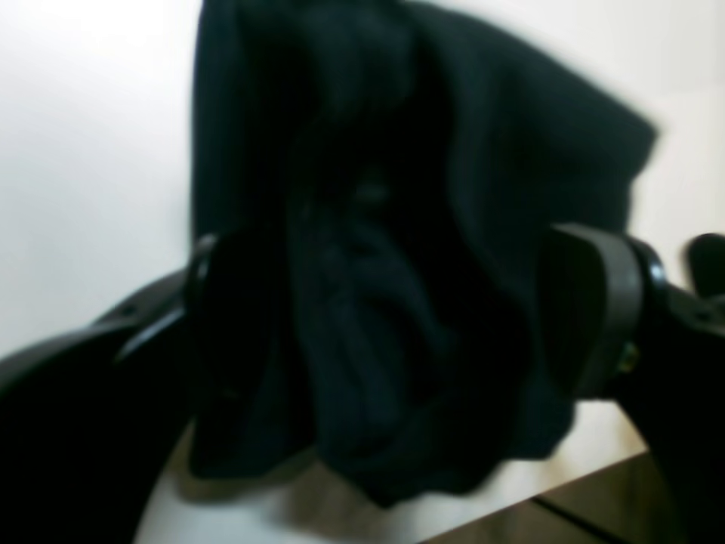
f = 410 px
Question: Looking at this photo, what's the depth of the spot at (31, 271)? Roughly is fine.
Answer: 14 centimeters

Question: Which is nearest the camera out of the spot at (168, 117) and the spot at (723, 140)?
Answer: the spot at (168, 117)

Question: I need to know: is the spot at (173, 117) over 6.8 centimeters from the camera? Return a boolean.
Answer: true

Question: Tell me if the spot at (184, 167) is nearer to the camera than 6 centimeters. Return a boolean.
Answer: false

Question: Find the distance between the spot at (197, 160) and the camera. Roughly is fine.
Answer: 14 centimeters

Question: Give the depth of the spot at (155, 270) relative to the camera. Roughly is fine.
Answer: 15 centimeters

